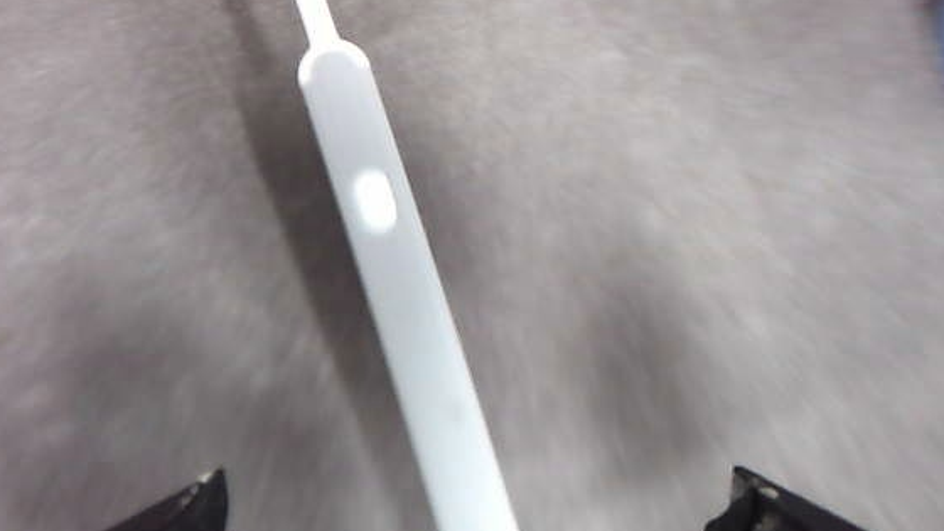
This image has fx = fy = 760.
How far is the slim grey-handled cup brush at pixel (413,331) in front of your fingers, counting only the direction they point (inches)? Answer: 2.7 inches
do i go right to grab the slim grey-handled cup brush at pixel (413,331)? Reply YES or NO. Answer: NO
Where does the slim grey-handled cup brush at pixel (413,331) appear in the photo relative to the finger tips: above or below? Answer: above
